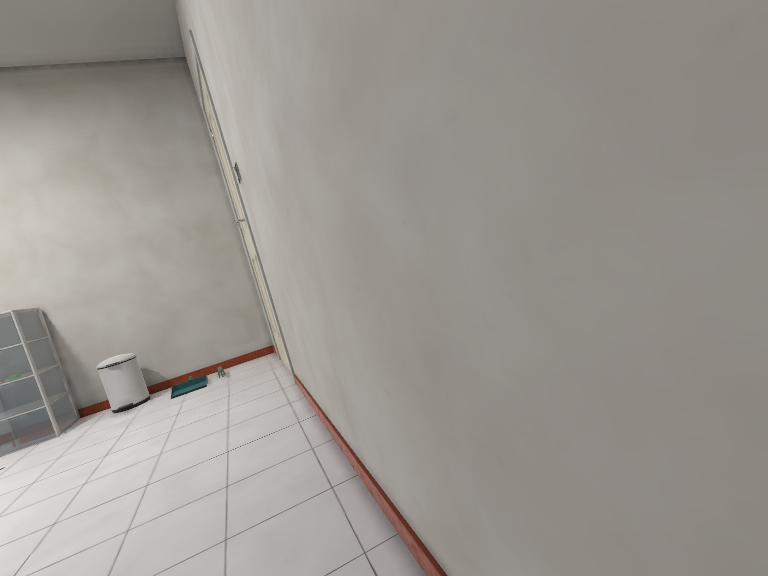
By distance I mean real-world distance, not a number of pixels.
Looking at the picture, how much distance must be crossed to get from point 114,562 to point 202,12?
1.867 meters

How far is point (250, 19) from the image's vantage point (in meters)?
0.815

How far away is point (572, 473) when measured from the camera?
0.969 ft

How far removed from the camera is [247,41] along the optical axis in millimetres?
901

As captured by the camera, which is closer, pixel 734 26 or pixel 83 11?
pixel 734 26

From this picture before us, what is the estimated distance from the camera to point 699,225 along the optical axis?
17.2 cm

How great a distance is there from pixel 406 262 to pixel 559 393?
0.753 feet

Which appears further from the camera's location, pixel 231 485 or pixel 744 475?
pixel 231 485

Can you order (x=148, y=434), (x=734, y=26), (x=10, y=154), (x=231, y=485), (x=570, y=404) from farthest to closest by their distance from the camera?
(x=10, y=154) > (x=148, y=434) > (x=231, y=485) > (x=570, y=404) > (x=734, y=26)

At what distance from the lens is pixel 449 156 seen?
32.3cm

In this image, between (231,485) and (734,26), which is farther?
(231,485)

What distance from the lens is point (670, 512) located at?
0.744 feet

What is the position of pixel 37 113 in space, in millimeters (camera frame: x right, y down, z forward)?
(-2552, -1285, 2810)

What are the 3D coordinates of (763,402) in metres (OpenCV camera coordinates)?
(0.168, 0.051, 0.169)

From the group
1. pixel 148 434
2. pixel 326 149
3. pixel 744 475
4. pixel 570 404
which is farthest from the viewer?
pixel 148 434

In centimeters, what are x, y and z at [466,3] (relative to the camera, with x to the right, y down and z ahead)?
(5.6, -19.3, 25.9)

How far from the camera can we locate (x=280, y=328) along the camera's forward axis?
2234 millimetres

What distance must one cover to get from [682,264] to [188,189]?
11.717 ft

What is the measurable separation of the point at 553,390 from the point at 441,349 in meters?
0.162

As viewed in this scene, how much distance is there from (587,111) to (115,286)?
139.85 inches

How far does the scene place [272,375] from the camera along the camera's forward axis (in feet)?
8.609

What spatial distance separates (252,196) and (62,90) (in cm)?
243.5

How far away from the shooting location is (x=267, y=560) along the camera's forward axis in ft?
2.968
